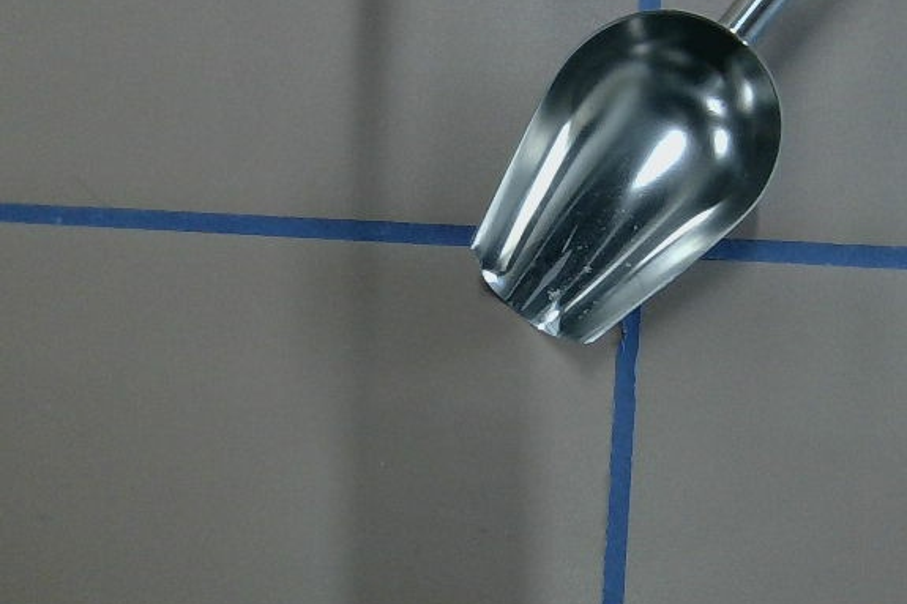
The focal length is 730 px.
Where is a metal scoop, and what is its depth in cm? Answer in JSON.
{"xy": [631, 194], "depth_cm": 31.5}
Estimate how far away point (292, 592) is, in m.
0.355
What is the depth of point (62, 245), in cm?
37.0
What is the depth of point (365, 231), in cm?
35.2
